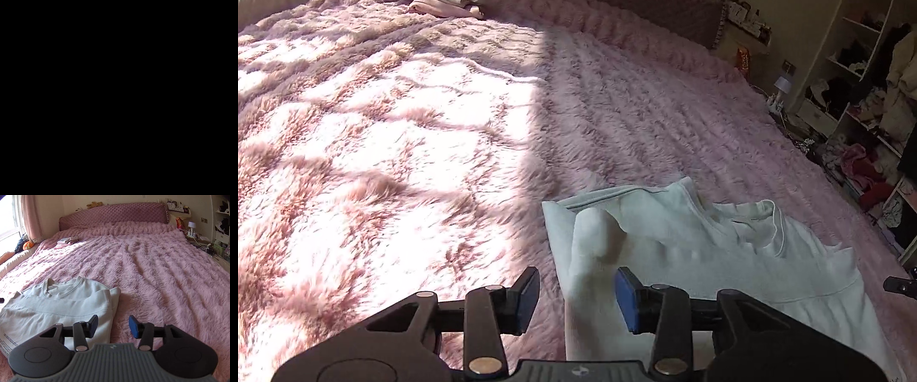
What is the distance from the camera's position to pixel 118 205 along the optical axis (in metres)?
1.417

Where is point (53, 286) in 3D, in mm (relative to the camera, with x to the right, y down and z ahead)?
(-242, -18, 382)

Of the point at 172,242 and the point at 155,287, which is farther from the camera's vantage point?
the point at 172,242

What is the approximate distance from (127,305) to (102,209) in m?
1.955

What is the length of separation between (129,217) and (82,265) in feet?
4.920

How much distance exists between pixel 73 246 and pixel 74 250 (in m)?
0.195

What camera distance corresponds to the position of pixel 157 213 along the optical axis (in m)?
1.314

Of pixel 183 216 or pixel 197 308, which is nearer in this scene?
pixel 197 308

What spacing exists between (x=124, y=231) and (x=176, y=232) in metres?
0.677

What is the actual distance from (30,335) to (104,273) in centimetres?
33.9

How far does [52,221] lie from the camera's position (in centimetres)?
149.1

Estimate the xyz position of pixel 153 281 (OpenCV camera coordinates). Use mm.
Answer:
(126, -31, 325)

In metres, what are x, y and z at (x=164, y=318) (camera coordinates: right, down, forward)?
(0.112, 0.058, 0.210)

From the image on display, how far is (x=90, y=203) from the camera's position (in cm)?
160.7

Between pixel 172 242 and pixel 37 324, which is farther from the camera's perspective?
pixel 172 242

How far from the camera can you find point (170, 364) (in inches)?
1.54

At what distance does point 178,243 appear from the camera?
0.695 meters

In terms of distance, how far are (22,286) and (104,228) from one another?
1.314 metres

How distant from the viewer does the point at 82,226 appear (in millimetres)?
1635

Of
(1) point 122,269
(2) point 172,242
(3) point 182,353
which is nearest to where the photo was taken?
(3) point 182,353

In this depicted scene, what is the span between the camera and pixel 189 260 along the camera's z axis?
0.432 metres

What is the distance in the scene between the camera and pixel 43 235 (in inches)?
53.35

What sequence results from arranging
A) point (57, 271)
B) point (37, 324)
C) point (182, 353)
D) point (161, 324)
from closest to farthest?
1. point (182, 353)
2. point (161, 324)
3. point (37, 324)
4. point (57, 271)
